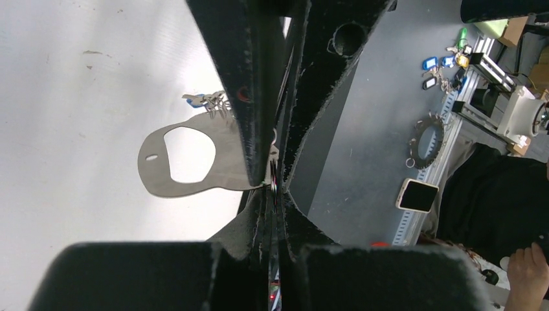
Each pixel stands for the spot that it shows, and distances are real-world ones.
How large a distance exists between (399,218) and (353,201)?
196 millimetres

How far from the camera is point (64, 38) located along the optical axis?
0.960 feet

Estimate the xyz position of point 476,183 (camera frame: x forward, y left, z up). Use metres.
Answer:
(0.925, -0.660, -0.085)

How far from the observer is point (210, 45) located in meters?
0.080

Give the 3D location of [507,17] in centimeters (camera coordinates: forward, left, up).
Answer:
(58.6, -48.4, 29.7)

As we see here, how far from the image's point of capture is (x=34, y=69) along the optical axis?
28.7 centimetres

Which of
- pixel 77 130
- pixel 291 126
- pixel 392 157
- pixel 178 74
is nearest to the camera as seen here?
pixel 291 126

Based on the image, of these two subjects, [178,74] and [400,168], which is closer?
[178,74]

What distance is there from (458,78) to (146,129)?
2.372ft

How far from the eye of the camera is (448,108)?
0.713 meters

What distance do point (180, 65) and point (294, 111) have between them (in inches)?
12.34

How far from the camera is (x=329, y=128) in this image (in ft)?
1.700

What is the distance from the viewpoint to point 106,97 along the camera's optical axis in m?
0.326

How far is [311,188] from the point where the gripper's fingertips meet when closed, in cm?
39.3

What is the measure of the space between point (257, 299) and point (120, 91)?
0.345 metres

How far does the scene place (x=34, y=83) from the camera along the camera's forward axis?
29.0 cm

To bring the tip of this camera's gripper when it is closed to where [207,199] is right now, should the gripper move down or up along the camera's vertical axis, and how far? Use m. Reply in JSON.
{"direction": "down", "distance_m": 0.044}

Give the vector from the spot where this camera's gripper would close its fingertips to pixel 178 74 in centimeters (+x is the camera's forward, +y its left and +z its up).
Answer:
(21.1, 12.7, 12.5)

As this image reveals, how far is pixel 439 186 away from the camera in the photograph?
0.810m

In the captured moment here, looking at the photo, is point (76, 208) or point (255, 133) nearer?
point (255, 133)

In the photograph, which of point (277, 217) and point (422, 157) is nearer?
point (277, 217)

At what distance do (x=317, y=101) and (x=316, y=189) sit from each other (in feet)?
1.524

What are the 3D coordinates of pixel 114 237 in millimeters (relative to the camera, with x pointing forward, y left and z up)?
(372, 219, -106)

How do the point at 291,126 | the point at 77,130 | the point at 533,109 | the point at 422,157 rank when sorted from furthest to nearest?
the point at 533,109 → the point at 422,157 → the point at 77,130 → the point at 291,126

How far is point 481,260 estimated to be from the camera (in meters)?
0.938

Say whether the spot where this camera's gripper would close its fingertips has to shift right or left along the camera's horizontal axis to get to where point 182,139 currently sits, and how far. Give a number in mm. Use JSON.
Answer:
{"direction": "left", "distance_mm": 129}

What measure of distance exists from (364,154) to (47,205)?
20.73 inches
